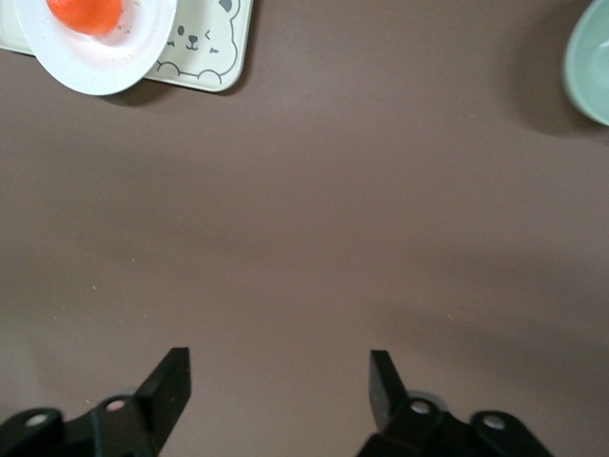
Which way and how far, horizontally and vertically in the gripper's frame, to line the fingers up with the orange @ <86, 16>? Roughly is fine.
23 cm left, 27 cm up.
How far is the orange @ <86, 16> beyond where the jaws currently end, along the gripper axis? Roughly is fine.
Approx. 27 cm.
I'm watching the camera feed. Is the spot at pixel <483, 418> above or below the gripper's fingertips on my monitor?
Below.
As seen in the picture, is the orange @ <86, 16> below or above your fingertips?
Above.
